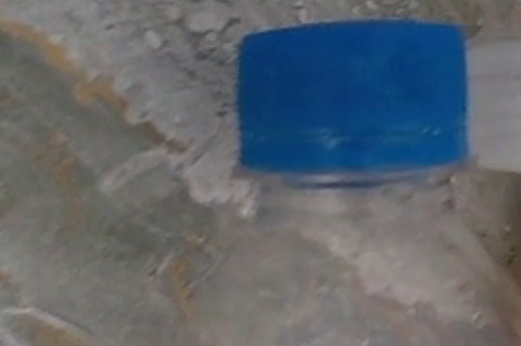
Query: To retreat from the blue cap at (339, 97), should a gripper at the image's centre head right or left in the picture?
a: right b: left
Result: b: left
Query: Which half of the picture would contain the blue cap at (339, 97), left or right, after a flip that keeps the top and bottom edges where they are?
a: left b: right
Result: a: left
